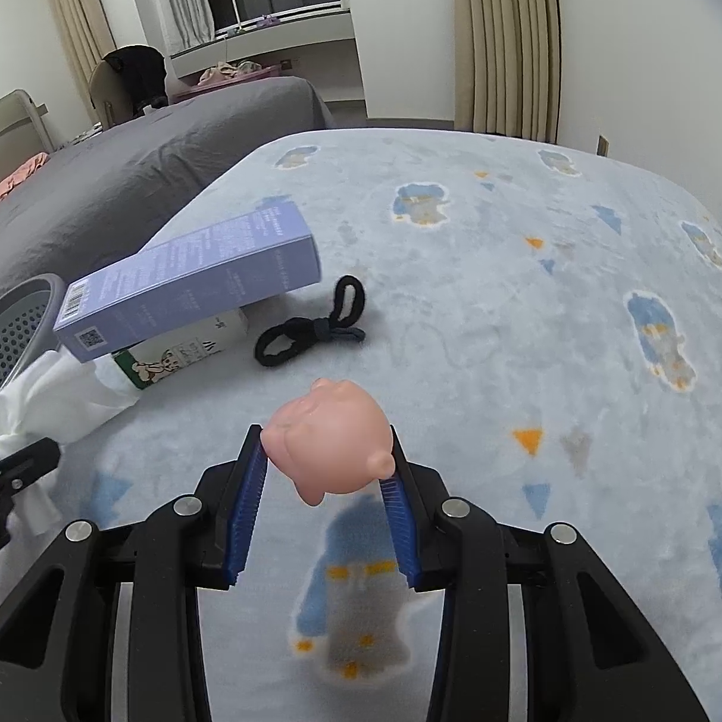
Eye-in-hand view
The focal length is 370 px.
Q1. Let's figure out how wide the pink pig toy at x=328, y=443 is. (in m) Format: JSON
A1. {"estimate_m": 0.032}

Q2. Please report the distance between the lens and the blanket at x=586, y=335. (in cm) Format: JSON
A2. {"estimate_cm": 18.2}

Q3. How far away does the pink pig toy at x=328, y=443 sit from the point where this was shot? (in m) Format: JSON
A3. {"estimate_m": 0.093}

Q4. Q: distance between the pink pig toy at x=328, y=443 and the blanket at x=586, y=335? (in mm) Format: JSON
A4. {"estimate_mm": 187}

